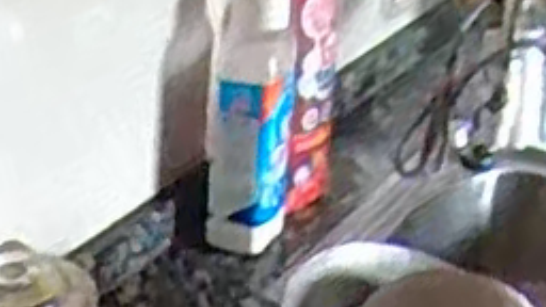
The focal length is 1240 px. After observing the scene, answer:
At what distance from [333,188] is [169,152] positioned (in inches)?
8.93

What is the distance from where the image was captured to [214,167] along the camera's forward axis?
1.171 metres

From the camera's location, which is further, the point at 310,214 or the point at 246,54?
the point at 310,214

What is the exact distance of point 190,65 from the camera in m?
1.178

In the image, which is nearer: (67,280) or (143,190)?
(67,280)

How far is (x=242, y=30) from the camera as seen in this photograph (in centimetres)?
114.9

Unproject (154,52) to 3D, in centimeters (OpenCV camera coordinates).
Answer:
(-10.9, -9.3, 114.5)

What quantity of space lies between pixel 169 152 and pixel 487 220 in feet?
1.429

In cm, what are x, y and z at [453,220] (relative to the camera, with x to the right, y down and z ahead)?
(20.6, 7.7, 142.9)

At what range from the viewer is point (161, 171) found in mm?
1181

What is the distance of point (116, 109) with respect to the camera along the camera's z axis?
114.6 cm

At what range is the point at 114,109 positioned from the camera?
3.765 ft

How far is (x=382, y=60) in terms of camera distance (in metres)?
1.604

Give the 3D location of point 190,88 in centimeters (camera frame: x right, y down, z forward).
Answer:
(-7.8, -6.2, 118.7)

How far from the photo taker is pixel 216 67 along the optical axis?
46.66 inches

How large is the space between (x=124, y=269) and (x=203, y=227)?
4.62 inches

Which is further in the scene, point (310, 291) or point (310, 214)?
point (310, 214)

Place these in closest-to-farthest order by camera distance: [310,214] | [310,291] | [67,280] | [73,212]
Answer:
1. [67,280]
2. [310,291]
3. [73,212]
4. [310,214]

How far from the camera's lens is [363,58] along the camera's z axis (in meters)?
1.557

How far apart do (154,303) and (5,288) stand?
274mm

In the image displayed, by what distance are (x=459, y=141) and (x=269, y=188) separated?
15.90 inches

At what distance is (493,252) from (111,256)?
1.842 feet

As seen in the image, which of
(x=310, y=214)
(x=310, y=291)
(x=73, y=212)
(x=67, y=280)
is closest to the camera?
(x=67, y=280)
